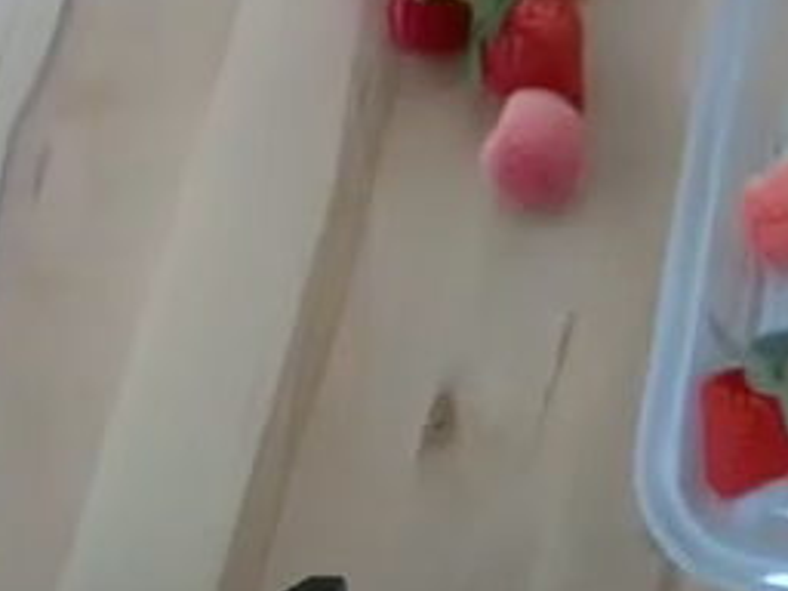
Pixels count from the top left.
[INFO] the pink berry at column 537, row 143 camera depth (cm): 26.1
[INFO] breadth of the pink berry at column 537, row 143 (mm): 26
